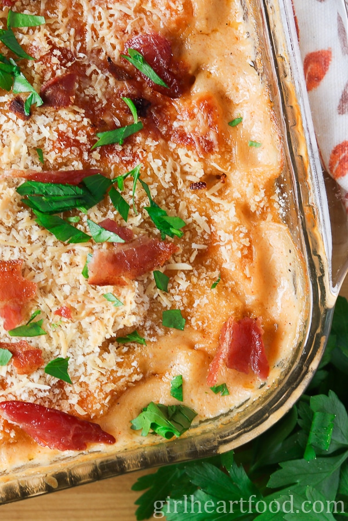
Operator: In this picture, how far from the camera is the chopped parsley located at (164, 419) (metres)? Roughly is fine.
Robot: Roughly 0.31 m
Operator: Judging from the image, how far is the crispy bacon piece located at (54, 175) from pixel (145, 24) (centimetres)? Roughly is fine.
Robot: Roughly 7 cm
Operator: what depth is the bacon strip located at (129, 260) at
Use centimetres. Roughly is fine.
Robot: Roughly 30 cm
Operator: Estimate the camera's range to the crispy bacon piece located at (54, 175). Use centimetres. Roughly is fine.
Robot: Roughly 30 cm
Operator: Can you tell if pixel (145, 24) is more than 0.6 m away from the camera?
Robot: No
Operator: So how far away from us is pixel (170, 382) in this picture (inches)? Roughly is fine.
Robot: Roughly 12 in
